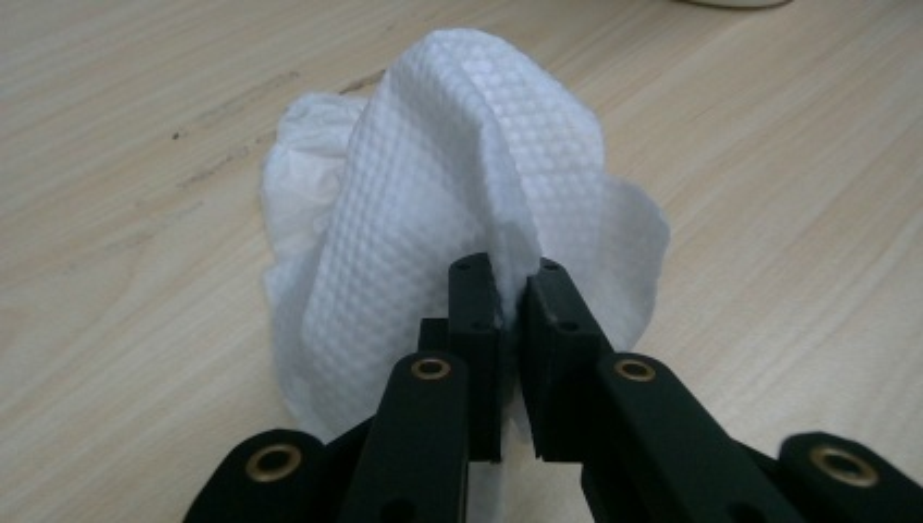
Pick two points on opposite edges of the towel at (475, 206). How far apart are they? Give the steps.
Actual size ≈ 11.1 cm
Edge pixels: (268, 270), (603, 168)
Apparent size = sqrt((603 - 268)^2 + (270 - 168)^2) = 350 px
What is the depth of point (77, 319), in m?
0.151
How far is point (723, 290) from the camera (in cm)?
15.7
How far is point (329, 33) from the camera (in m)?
0.211
